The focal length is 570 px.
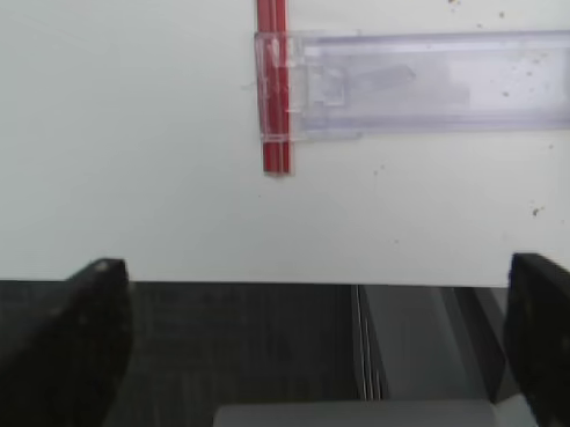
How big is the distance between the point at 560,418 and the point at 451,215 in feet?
0.409

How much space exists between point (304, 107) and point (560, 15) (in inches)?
3.69

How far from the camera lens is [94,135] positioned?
0.220 m

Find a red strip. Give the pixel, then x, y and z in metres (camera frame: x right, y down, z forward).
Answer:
[270, 43], at (-0.005, -0.061, 0.199)

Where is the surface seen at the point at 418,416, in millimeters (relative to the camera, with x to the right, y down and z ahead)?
(54, 82, 237)

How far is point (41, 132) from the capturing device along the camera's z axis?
222 mm

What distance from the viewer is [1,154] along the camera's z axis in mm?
227

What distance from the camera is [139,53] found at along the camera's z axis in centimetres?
20.6

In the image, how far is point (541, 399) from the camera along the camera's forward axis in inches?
4.14

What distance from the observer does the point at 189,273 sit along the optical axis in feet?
0.784

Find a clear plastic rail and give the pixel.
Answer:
(441,82)

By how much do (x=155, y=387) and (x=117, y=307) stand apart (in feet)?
3.720

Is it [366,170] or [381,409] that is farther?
[381,409]

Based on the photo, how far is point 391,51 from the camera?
0.644 ft

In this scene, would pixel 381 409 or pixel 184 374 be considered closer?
pixel 381 409

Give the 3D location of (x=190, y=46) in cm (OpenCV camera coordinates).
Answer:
(-3.4, -6.0, 20.3)

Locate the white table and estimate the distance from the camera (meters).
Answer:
(107, 88), 0.212 meters

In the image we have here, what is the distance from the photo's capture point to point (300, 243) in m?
0.228

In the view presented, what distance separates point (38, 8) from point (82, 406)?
15.6 cm

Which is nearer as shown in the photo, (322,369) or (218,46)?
(218,46)
